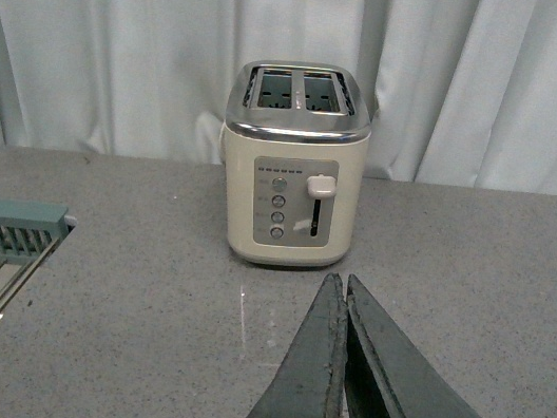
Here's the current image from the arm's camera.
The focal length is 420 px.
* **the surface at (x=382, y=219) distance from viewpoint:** 603 mm.
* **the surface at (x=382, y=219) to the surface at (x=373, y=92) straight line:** 190 mm.
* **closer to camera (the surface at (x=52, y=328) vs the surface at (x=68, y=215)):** The surface at (x=52, y=328).
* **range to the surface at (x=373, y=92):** 623 mm.
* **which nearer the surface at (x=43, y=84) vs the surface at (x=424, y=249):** The surface at (x=424, y=249).
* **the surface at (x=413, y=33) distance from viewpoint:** 549 mm.
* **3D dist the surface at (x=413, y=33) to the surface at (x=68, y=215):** 523 mm.
